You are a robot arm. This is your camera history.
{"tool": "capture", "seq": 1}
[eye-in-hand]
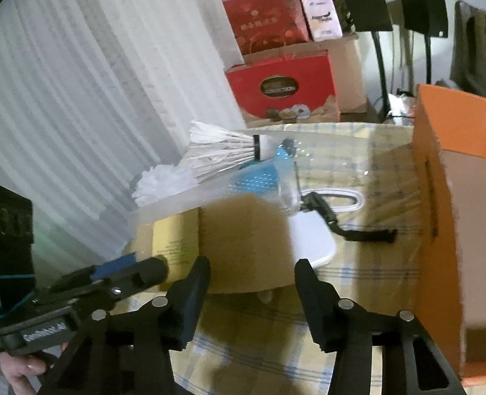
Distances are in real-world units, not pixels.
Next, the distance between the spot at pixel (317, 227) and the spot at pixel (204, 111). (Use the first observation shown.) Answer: Around 414 mm
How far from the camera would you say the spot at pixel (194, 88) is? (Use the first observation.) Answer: Around 448 mm
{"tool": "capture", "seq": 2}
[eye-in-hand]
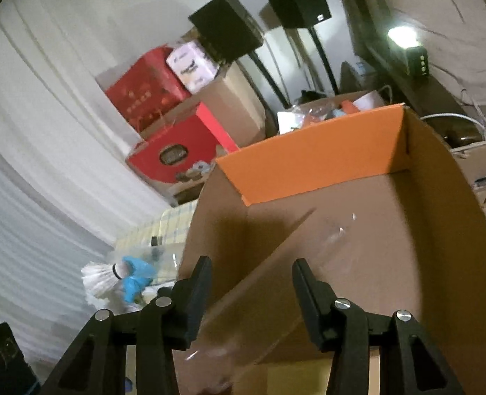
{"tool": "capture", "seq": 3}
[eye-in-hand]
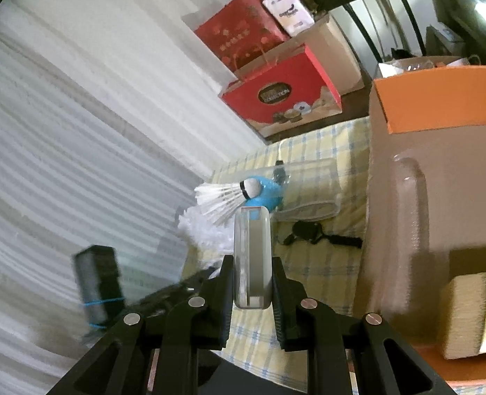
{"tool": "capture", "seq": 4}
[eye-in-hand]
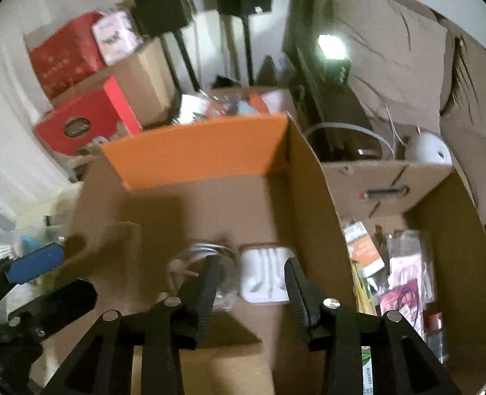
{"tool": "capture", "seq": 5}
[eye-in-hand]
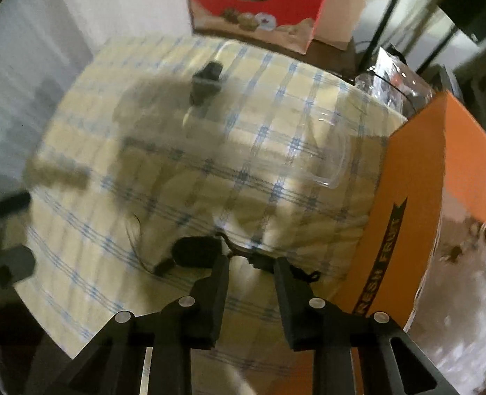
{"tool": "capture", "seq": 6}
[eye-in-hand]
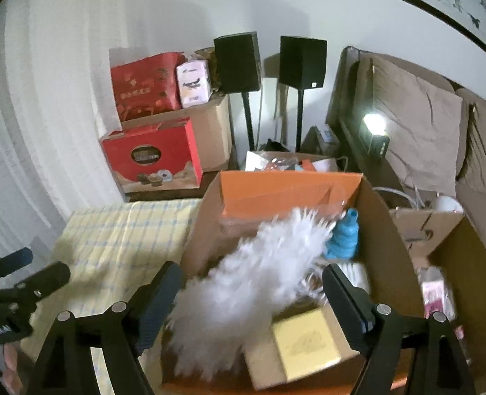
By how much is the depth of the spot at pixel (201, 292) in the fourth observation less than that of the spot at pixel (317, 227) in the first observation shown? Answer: 105 mm
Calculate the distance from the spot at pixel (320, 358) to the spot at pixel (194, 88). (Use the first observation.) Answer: Around 528 mm
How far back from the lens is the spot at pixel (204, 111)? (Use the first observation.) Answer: Around 489 mm
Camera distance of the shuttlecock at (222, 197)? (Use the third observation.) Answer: Around 278 mm
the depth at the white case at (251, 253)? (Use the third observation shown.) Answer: Around 103 mm
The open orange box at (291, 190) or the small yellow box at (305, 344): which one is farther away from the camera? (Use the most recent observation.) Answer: The open orange box
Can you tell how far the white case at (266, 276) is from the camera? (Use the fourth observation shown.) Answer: Around 203 mm
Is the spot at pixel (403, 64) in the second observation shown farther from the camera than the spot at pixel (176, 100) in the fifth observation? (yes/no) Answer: Yes
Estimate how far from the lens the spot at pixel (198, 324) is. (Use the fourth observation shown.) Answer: Around 69 mm
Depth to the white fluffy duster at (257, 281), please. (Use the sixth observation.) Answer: Around 166 mm
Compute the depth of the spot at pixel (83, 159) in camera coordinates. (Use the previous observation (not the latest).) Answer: Around 170 mm
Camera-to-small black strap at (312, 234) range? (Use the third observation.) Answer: Around 264 mm
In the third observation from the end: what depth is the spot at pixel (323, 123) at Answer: Around 374 mm
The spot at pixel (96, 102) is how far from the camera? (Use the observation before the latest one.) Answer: Around 187 mm
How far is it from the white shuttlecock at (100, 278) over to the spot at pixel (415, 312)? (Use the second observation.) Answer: Around 400 mm
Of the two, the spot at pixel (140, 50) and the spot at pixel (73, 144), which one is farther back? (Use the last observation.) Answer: The spot at pixel (140, 50)
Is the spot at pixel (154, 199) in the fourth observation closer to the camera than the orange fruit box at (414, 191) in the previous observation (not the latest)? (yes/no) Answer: No
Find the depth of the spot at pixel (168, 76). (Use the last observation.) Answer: Around 585 mm
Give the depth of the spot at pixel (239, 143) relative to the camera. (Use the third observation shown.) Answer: Around 641 mm
